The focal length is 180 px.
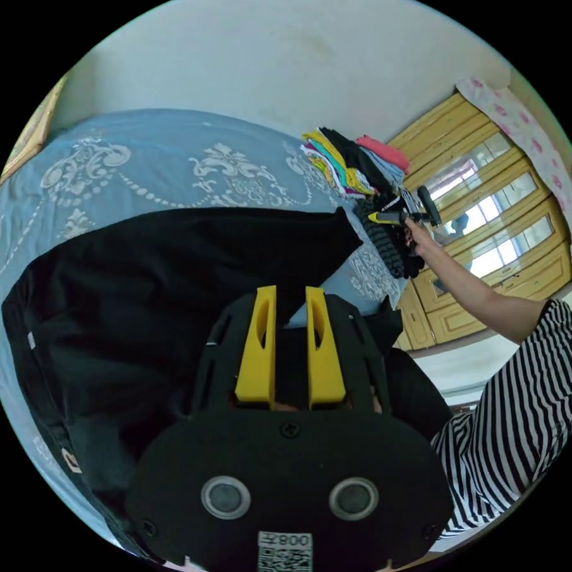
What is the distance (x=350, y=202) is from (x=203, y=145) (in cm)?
57.7

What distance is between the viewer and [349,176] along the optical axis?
0.564m

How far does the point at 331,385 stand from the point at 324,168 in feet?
2.542

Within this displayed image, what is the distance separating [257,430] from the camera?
1.74 inches

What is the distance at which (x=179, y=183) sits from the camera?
25.6cm

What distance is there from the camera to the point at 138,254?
0.174 metres

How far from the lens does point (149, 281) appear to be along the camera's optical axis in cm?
17.3

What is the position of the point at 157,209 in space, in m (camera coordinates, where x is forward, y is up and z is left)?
(0.218, 0.120, 0.196)

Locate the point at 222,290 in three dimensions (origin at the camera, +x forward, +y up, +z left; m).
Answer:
(0.238, -0.006, 0.088)

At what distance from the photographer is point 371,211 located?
0.603m

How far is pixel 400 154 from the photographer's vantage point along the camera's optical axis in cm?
67.9

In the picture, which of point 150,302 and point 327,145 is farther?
point 327,145

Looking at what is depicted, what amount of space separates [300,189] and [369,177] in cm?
36.3

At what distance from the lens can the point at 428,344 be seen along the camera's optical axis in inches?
48.59

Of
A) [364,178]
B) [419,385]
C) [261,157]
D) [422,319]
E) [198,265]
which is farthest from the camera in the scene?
[422,319]

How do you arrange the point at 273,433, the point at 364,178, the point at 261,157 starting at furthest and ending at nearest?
the point at 364,178 → the point at 261,157 → the point at 273,433

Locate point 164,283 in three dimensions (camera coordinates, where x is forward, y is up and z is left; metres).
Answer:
(0.182, 0.005, 0.143)

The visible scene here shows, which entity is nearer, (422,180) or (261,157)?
(261,157)

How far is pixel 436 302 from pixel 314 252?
4.564 feet

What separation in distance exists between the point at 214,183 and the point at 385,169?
0.868 meters

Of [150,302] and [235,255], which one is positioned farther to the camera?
[235,255]

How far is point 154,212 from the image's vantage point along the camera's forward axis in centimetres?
20.3

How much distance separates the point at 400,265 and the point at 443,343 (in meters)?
1.242
